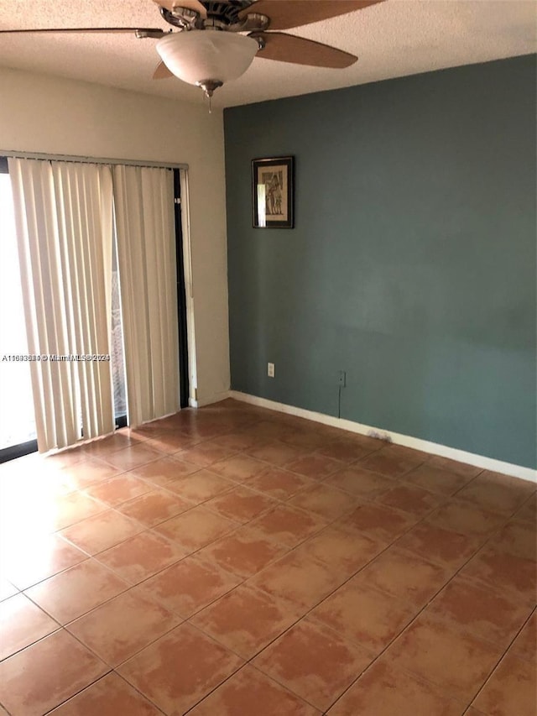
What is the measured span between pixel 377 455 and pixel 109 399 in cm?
181

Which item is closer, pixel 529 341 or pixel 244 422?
pixel 529 341

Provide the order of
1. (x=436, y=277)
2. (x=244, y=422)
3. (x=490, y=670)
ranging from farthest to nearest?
(x=244, y=422) → (x=436, y=277) → (x=490, y=670)

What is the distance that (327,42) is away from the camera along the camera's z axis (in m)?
2.68

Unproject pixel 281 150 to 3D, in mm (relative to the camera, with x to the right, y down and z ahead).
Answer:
(91, -1443, 4047)

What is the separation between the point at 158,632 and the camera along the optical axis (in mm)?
2125

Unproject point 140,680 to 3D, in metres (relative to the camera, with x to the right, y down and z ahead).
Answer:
(-0.42, 1.06, 1.91)

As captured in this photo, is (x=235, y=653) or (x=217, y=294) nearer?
(x=235, y=653)

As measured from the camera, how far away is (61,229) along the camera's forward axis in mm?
3488

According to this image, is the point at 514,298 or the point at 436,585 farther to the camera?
the point at 514,298

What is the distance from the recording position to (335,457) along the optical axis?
11.9 feet

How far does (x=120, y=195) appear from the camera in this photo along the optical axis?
12.3ft

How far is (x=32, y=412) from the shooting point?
3658 millimetres

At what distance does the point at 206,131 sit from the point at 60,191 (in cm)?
131

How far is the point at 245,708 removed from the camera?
180 centimetres

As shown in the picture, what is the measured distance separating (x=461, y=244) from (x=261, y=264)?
155 cm

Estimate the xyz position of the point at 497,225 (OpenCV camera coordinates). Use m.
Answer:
(1.24, -0.72, 3.16)

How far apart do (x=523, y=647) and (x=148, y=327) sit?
2971 mm

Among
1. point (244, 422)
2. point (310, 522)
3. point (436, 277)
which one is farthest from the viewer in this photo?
point (244, 422)

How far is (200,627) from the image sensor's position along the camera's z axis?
2.15 m

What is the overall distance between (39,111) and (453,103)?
91.4 inches

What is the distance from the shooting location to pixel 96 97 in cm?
355

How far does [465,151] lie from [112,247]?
223cm
